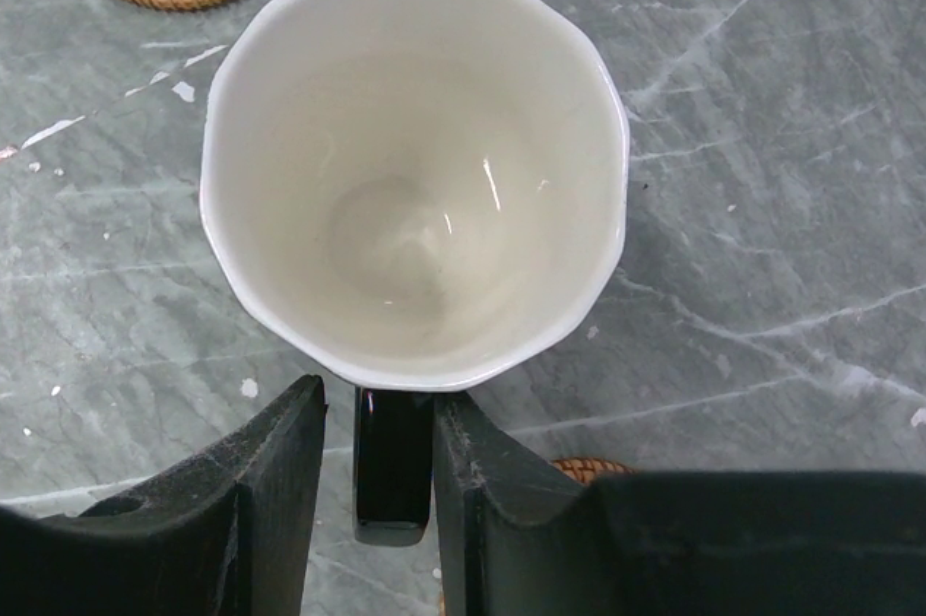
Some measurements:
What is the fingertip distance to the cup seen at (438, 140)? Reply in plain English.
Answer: 6.8 cm.
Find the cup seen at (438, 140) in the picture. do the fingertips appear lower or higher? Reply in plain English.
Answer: In the picture, the fingertips appear lower than the cup seen at (438, 140).
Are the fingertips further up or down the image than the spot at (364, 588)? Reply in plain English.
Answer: The fingertips are further up in the image.
